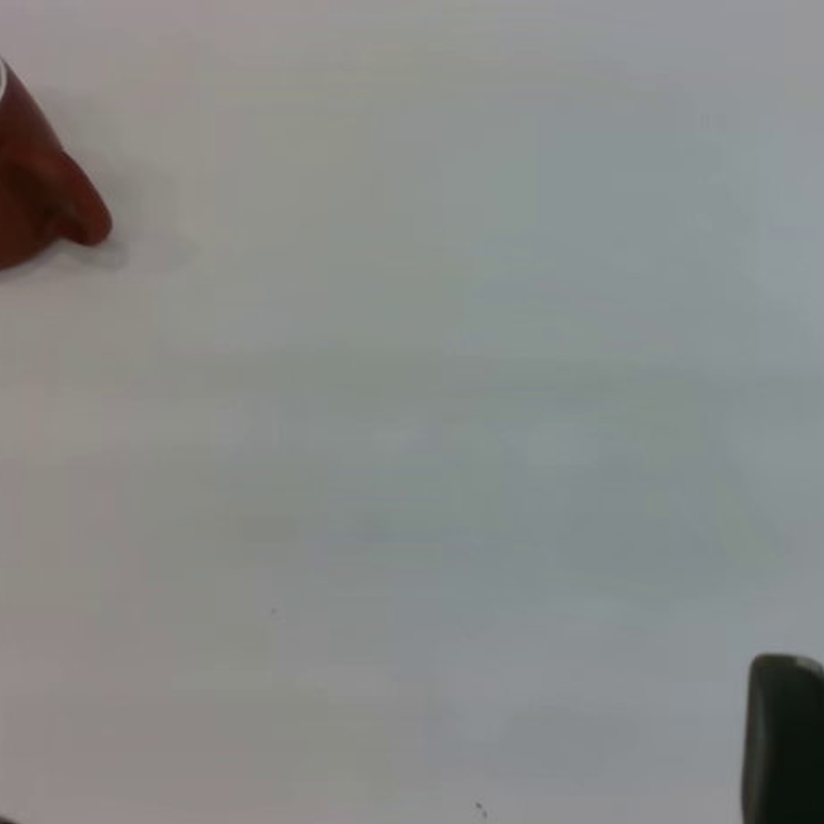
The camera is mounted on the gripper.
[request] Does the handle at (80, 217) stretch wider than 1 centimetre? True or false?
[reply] True.
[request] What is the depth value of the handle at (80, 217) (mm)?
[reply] 547 millimetres.
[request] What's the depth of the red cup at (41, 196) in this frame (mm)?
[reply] 534 millimetres.
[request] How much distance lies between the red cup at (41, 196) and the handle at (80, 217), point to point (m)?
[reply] 0.020 metres.
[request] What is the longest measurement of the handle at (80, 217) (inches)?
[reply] 2.4 inches.
